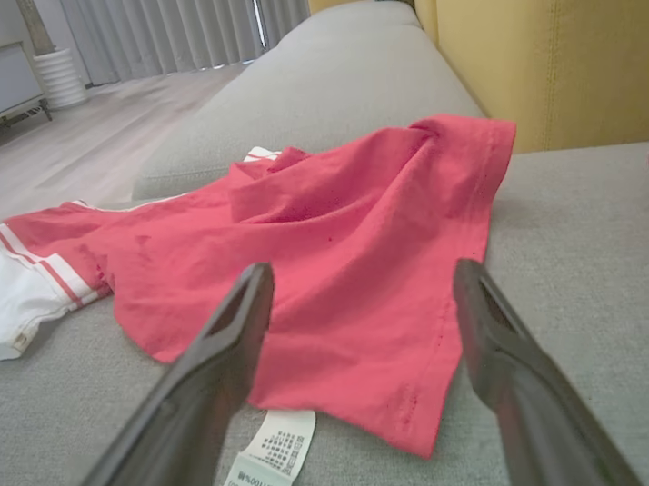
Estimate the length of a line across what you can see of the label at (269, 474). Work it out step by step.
True size ≈ 2.5 cm
Edge pixels: (235, 459), (291, 485)
Size in the image = √((291 − 235)² + (485 − 459)²) = 62 px
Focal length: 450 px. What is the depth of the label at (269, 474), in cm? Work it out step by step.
Depth = focal length × true size ÷ size in the image = 450 × 2.5 ÷ 62 = 18.1 cm
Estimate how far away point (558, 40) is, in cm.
49.0
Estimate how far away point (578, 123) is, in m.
0.524
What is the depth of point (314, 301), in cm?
23.1
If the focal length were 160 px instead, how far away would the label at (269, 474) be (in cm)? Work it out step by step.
Depth = focal length × true size ÷ size in the image = 160 × 2.5 ÷ 62 = 6.5 cm
